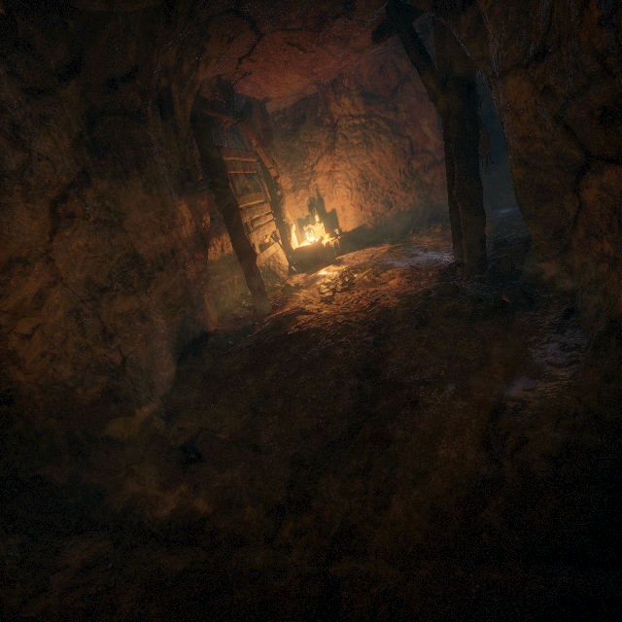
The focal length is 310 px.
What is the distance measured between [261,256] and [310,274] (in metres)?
1.43

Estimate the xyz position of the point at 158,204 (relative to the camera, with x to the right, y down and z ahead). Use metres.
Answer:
(-2.36, -1.65, 4.82)

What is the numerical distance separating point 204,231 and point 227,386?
318cm

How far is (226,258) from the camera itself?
23.6 feet

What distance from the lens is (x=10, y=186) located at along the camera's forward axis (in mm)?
2898

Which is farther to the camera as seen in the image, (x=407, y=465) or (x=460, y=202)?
(x=460, y=202)

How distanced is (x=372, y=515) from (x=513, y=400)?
1.56 metres

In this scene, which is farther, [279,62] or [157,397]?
[279,62]

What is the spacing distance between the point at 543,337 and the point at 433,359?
115 centimetres

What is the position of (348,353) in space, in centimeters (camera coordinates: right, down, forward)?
(49, 56, 409)

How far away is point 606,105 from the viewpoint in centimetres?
238

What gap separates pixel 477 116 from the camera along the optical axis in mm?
4805

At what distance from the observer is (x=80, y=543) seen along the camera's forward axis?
247cm

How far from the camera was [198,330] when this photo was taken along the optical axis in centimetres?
590

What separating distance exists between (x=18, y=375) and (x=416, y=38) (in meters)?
6.55

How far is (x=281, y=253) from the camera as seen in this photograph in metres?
8.80

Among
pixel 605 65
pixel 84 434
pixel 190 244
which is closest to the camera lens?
pixel 605 65

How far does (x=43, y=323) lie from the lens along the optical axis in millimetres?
2920

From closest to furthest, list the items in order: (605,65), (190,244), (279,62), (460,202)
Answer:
(605,65) < (460,202) < (190,244) < (279,62)

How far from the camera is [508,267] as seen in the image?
16.7 feet

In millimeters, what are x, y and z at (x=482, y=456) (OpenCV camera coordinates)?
(1255, 1063, 2275)

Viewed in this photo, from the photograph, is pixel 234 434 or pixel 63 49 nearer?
pixel 234 434

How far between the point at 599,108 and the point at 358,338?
3.22 metres
